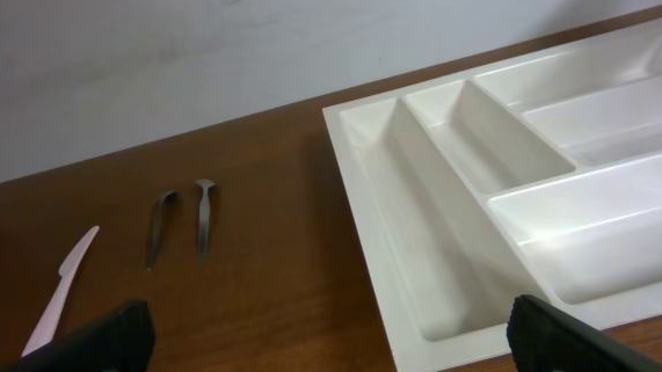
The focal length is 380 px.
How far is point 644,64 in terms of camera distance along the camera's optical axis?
455 mm

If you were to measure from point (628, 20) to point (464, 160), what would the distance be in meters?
0.45

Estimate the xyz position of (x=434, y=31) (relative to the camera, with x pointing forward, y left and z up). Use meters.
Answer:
(0.587, -0.162, 0.243)

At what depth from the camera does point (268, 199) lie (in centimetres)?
42.1

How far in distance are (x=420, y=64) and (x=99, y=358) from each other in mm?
617

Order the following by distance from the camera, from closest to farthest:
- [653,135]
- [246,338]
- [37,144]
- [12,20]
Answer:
[246,338] → [653,135] → [12,20] → [37,144]

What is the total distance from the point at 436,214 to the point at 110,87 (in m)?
0.52

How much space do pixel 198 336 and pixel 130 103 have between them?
0.43 meters

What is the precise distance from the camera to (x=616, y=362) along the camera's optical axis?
0.06 meters

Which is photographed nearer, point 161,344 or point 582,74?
point 161,344

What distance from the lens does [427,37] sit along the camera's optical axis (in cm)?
59.1

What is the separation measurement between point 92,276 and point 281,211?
203 millimetres

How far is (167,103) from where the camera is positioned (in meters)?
0.59

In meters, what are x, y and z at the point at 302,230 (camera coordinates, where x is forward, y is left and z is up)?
(0.368, 0.028, -0.043)

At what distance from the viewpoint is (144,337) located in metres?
0.09

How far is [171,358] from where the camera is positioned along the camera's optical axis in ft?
0.94

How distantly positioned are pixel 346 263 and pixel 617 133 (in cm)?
30.5

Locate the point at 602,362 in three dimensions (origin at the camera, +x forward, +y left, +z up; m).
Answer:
(0.064, -0.047, -0.030)

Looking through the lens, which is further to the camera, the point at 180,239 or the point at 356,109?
the point at 356,109

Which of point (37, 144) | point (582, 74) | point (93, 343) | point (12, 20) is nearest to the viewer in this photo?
point (93, 343)

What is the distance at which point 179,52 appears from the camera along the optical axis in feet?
1.82

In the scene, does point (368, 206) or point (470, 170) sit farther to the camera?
point (470, 170)

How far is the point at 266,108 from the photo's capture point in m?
0.62
